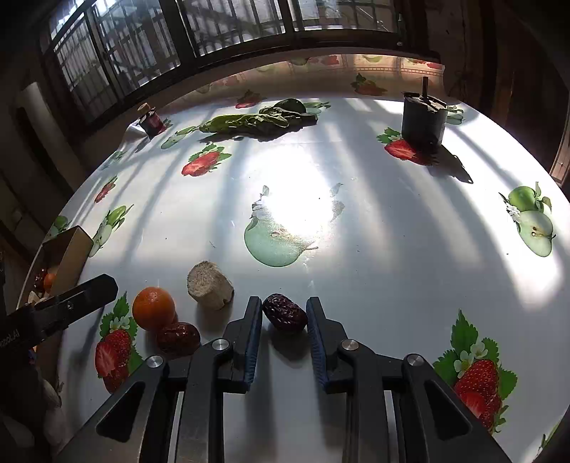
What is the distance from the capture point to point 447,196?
0.151m

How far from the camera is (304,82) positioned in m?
0.369

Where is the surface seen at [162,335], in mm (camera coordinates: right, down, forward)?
(-72, 54, 110)

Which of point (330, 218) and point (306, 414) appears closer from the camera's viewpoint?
point (306, 414)

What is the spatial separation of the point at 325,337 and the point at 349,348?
0.038 ft

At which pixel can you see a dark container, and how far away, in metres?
(424, 119), 0.172 metres

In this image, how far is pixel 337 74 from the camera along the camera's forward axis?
346 millimetres

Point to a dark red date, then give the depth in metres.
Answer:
[285, 315], 0.106 metres

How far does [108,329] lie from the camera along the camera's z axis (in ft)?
0.453

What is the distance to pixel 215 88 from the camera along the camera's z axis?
1.394ft

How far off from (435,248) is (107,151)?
1.932 metres

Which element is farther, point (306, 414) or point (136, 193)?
point (136, 193)

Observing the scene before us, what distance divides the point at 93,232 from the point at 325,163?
0.337 metres

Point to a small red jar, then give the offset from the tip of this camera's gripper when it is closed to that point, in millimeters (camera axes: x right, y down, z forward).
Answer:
[151, 119], offset (-342, -368, 297)

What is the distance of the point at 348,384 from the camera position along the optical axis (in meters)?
0.062

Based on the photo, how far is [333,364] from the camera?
69 millimetres

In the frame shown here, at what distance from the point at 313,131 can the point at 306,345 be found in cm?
24.9

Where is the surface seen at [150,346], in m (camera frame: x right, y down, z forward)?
(-0.095, 0.072, 0.125)

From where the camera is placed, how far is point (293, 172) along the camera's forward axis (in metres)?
0.204

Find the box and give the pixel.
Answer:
(70, 256)

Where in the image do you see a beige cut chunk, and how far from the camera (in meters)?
[210, 285], 0.122 meters

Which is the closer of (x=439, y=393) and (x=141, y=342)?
(x=439, y=393)

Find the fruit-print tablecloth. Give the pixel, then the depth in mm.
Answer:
(357, 249), 141 mm
